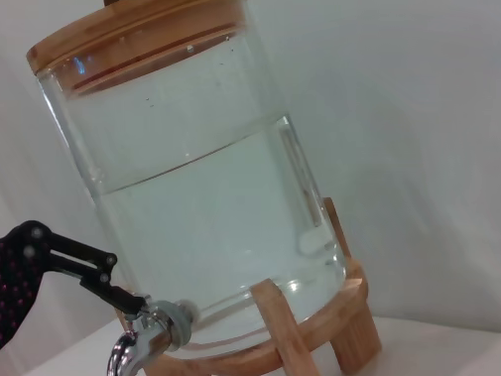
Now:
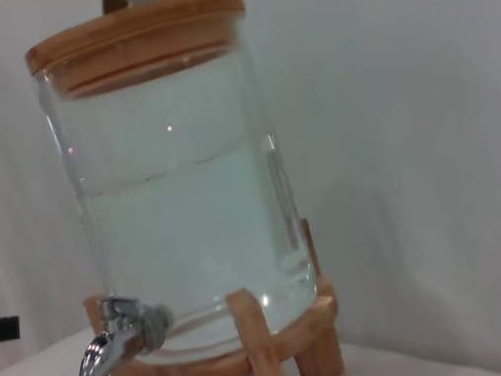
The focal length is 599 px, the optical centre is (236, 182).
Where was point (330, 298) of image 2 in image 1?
[360, 280]
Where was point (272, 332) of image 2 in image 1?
[300, 322]
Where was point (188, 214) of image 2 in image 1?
[206, 206]
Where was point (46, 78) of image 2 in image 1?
[50, 77]
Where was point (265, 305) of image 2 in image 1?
[293, 291]
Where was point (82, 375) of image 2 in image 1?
out of view
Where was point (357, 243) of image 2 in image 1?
[384, 219]
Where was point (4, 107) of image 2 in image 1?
[20, 105]
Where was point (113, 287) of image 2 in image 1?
[136, 284]
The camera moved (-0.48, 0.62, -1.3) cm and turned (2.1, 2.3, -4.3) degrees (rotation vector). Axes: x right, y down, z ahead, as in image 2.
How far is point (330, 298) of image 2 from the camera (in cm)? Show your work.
Same point in image 1: (360, 280)
Lens distortion: small
With the camera's turn undone = (360, 280) rotated by (-2.1, -2.3, 4.3) degrees = (327, 310)
Parallax in y = 310 - 298 = 12 px
Pixels from centre = 310 - 182 = 128 px
Depth = (focal length * move down - pixels from centre * move ahead) / parallax = (599 * 0.62 - 128 * (-1.3)) / 12 = (371.38 - (-166.4)) / 12 = 537.78 / 12 = 44.8 cm
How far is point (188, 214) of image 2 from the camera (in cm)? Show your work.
Same point in image 1: (206, 206)
Lens distortion: small
With the camera's turn undone = (206, 206) rotated by (-2.1, -2.3, 4.3) degrees = (179, 225)
Parallax in y = 225 - 214 = 11 px
Pixels from centre = 225 - 182 = 43 px
Depth = (focal length * move down - pixels from centre * move ahead) / parallax = (599 * 0.62 - 43 * (-1.3)) / 11 = (371.38 - (-55.9)) / 11 = 427.28 / 11 = 38.8 cm
